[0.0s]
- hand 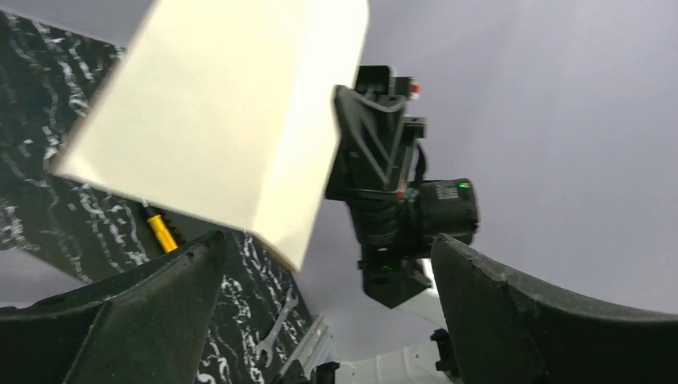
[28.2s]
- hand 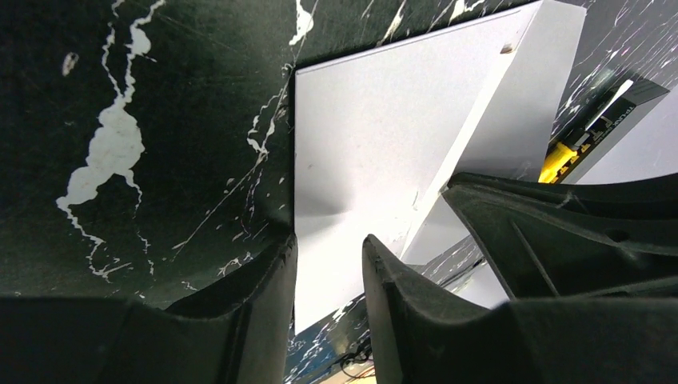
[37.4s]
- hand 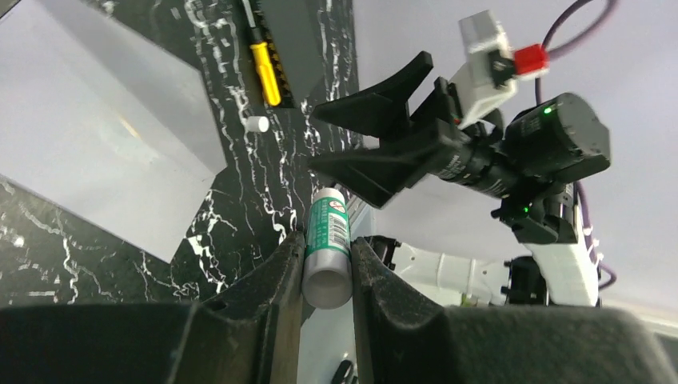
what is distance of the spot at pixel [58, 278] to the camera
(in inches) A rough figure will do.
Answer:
~10 inches
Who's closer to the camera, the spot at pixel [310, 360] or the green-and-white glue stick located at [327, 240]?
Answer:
the green-and-white glue stick located at [327, 240]
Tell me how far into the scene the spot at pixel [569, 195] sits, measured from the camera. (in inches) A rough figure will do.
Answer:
~14 inches
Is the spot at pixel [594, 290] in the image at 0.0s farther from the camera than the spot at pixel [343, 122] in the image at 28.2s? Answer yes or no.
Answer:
yes
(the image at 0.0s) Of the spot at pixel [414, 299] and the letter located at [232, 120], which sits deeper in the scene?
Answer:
the spot at pixel [414, 299]
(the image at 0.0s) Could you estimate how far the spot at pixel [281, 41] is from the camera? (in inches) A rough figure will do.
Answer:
~7 inches
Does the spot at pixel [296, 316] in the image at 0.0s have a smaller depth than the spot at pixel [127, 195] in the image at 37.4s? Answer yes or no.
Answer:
no
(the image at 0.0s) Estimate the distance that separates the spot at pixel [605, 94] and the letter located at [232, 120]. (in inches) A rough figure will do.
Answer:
~30 inches
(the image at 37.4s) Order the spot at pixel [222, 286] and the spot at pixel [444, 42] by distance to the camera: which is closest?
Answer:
the spot at pixel [222, 286]
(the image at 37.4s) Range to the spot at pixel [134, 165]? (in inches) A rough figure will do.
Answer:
~12 inches
